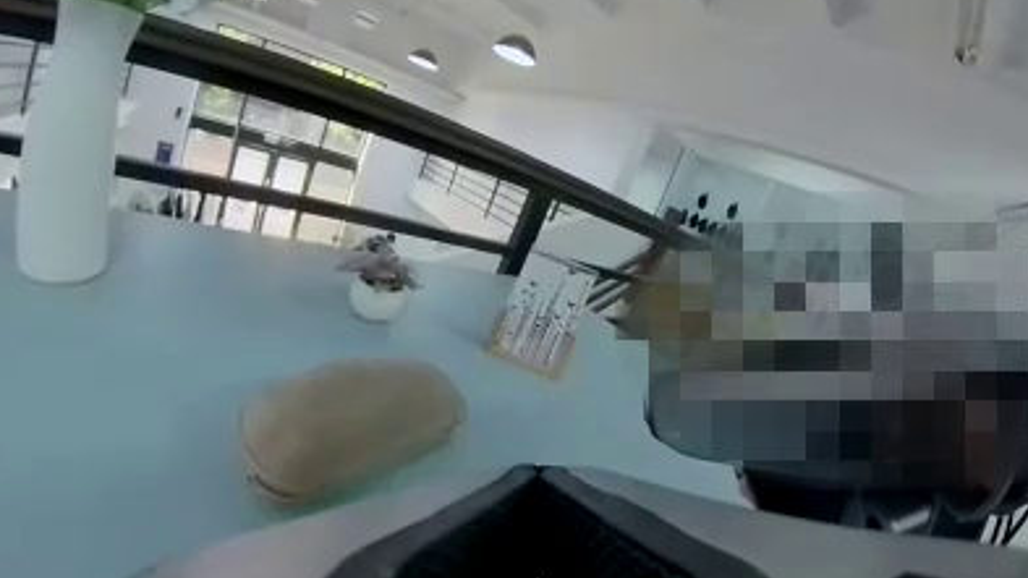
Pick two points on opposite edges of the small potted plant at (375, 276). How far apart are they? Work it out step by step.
Actual span ≈ 8.4 cm
Opposite edges: (358, 247), (396, 312)
Span in pixels = sqrt((396 - 358)^2 + (312 - 247)^2) = 75 px
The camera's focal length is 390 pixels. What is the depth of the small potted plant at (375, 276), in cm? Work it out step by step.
Distance = focal length * actual span / span in pixels = 390 * 8.4 / 75 = 43.7 cm
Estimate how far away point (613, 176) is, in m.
4.67
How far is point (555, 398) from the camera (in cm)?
43.7
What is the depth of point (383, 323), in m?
0.44
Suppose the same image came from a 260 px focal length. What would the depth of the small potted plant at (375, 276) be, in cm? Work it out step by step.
Distance = focal length * actual span / span in pixels = 260 * 8.4 / 75 = 29.1 cm
